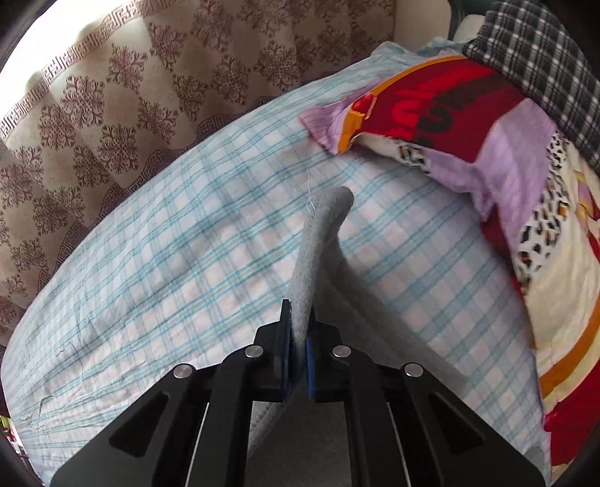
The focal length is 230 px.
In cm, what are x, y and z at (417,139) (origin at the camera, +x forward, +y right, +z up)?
(14.3, 9.0, 8.1)

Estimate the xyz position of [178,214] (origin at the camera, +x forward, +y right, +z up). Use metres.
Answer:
(0.226, -0.130, 0.036)

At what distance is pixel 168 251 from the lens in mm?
214

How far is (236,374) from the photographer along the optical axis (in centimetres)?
6.4

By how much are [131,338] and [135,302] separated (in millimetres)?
42

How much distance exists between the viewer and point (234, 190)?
222 millimetres

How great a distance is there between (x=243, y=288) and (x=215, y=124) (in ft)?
1.57

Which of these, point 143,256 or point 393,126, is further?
point 143,256

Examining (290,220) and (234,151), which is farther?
(234,151)

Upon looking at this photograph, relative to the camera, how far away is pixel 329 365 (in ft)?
0.24

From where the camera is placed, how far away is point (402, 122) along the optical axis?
0.16 meters

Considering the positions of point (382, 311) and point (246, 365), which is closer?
point (246, 365)

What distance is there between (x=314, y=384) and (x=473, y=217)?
0.21 m

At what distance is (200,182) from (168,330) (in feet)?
0.52

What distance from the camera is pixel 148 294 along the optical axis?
205mm

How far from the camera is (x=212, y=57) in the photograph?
34.5 cm

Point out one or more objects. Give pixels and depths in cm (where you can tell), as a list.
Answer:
- colourful pillow [468,127]: 12.0 cm
- grey pants [323,232]

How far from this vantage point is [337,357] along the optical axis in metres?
0.07
